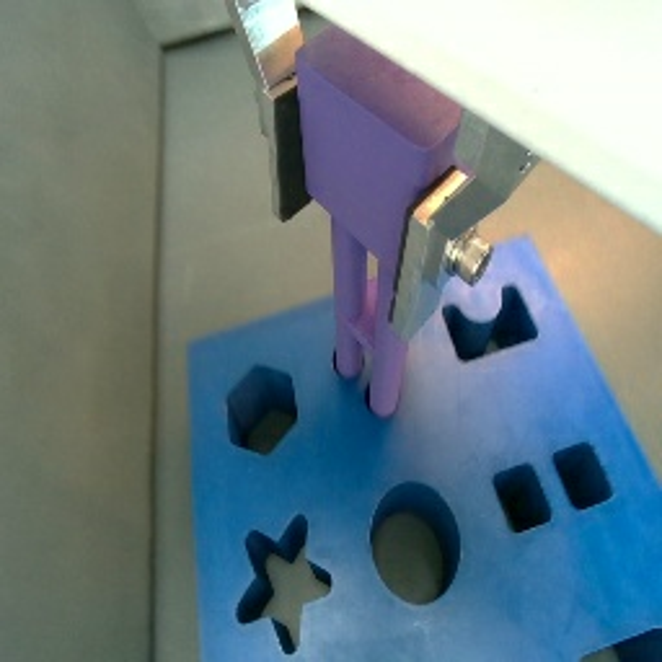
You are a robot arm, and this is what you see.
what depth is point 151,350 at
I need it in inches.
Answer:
Depth: 12 inches.
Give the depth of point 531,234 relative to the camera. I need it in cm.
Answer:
I'd say 33 centimeters.
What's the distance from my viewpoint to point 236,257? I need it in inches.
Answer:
I'd estimate 14 inches.
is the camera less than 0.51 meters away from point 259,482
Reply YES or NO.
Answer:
YES
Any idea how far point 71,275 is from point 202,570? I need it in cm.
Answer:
I'd say 18 centimeters.
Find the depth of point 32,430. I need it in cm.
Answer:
22 centimeters or so.
